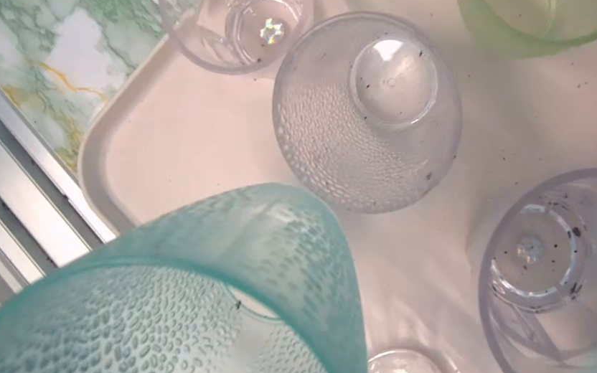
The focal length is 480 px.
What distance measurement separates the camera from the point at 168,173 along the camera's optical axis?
283 millimetres

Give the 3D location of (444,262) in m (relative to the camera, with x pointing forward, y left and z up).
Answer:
(0.257, -0.081, -0.038)

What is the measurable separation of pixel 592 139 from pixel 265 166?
17.5cm

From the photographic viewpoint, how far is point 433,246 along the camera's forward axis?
0.846 ft

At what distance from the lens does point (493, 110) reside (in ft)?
0.811

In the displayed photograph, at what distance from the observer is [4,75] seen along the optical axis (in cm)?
30.2

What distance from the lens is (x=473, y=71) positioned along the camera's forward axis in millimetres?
248

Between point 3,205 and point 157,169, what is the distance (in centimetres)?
9.9

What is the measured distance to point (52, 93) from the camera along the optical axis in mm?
297

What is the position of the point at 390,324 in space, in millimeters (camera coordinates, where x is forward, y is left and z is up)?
(264, -52, -69)

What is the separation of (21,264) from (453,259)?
249mm

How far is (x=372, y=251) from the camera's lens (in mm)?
264

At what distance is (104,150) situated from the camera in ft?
0.944

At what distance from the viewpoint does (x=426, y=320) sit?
26.1 cm

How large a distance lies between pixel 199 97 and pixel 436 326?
0.176 meters

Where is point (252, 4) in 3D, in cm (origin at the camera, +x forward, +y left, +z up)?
(26.6, 2.3, 9.6)

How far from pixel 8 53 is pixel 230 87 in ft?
0.448
